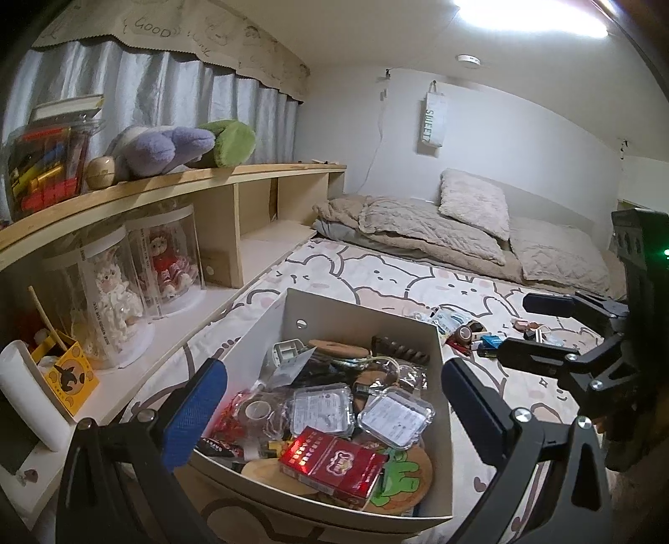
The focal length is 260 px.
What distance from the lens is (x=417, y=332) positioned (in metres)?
0.400

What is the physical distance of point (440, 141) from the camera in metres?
1.075

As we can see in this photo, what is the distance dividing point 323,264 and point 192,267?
412 millimetres

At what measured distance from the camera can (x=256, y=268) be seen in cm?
69.4

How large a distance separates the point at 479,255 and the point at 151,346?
3.744 ft

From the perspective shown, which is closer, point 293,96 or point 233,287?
point 233,287

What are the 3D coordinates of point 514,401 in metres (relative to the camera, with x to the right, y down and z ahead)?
(0.358, 0.225, 0.377)

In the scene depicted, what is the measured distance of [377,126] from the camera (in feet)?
3.944

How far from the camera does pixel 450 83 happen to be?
3.150 ft

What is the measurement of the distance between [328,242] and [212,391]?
93.4 centimetres

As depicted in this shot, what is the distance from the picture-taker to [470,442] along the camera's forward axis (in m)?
0.303

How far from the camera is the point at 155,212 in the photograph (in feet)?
1.248

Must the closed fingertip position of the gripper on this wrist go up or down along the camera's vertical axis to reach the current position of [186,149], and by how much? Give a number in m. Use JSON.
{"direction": "up", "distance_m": 0.224}

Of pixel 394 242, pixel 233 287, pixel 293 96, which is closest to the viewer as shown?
pixel 233 287

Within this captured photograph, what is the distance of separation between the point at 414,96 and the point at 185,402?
154.4 centimetres

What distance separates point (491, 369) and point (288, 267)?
0.600 m

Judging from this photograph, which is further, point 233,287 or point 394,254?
point 394,254

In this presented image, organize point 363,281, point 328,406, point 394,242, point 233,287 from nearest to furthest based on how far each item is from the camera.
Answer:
point 328,406, point 233,287, point 363,281, point 394,242

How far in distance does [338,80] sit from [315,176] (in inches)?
27.20

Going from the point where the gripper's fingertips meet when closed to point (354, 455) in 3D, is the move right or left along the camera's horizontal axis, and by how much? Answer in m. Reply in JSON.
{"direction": "right", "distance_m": 0.021}

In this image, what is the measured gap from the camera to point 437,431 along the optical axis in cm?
24.3

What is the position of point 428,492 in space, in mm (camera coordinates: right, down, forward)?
(99, 210, 188)

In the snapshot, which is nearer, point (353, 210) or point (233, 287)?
point (233, 287)

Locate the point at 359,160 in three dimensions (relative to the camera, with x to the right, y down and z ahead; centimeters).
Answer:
(15.2, -71.3, 131.8)

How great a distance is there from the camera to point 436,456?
0.215 meters

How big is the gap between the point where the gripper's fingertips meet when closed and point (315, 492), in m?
0.179

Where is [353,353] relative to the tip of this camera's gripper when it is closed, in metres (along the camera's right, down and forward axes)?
(0.032, 0.061, 0.233)
